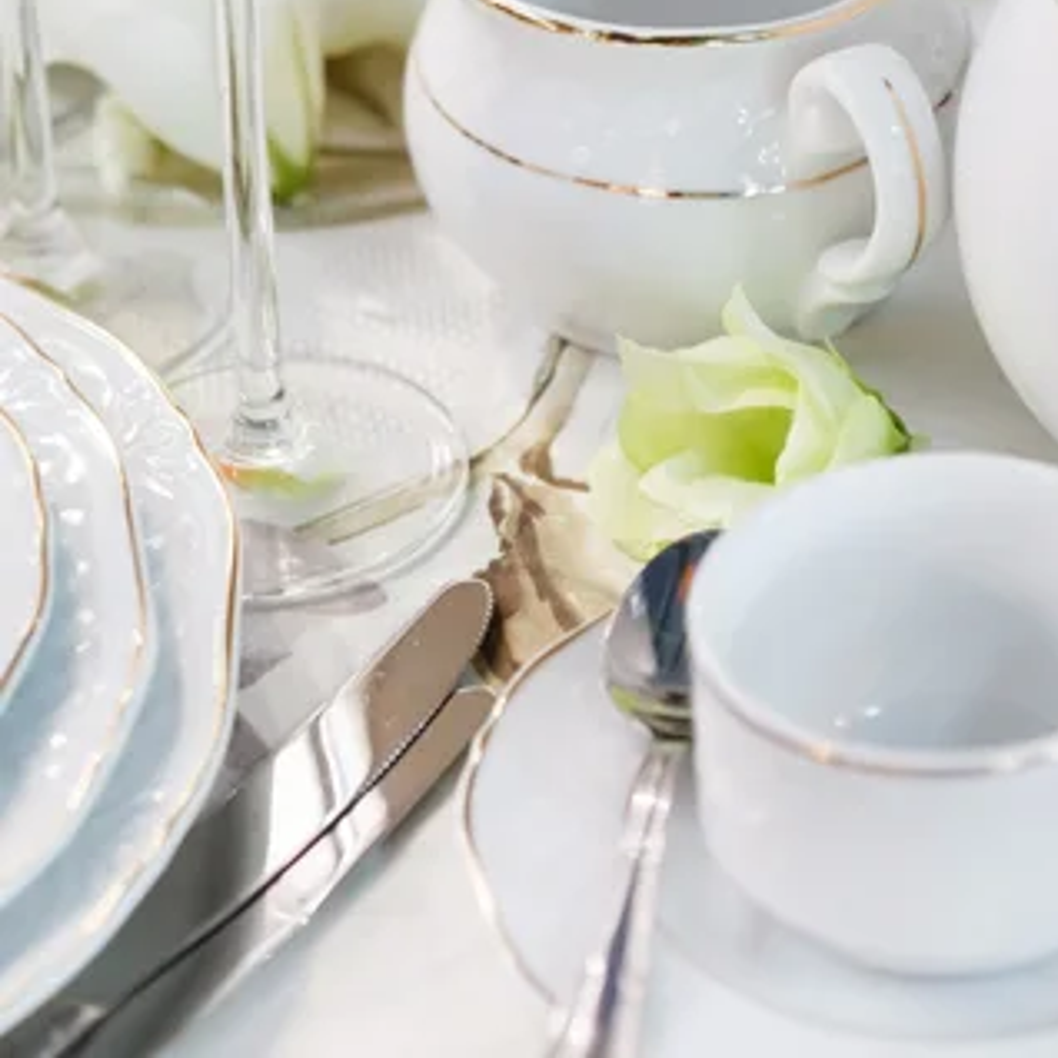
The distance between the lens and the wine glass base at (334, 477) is 82.0 cm.
